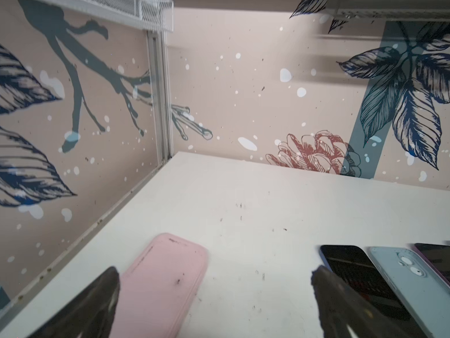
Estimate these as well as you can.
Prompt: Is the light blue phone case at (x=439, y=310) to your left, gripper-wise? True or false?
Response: false

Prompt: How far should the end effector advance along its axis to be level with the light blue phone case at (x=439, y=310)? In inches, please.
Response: 3.2 inches

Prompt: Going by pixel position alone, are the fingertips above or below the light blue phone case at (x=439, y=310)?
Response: above

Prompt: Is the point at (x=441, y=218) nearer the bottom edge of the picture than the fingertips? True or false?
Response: false

